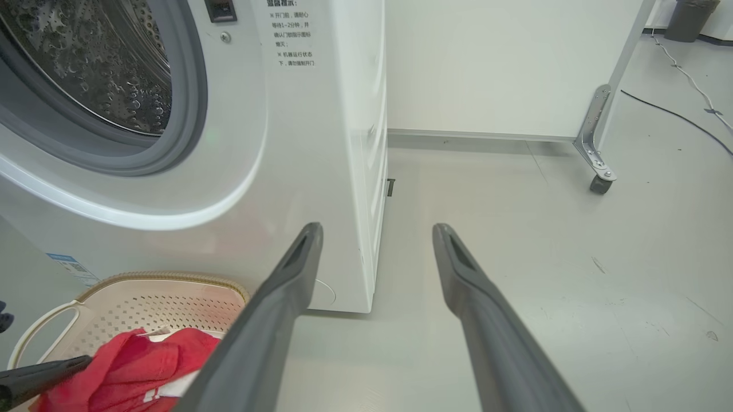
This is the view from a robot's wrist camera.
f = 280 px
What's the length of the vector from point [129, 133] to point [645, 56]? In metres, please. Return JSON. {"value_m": 2.460}
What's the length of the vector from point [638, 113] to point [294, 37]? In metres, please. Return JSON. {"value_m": 1.448}
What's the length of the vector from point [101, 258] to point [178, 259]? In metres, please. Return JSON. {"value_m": 0.154}
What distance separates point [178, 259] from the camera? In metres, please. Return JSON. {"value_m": 0.415}
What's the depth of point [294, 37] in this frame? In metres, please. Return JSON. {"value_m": 0.200}
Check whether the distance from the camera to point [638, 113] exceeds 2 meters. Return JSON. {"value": false}
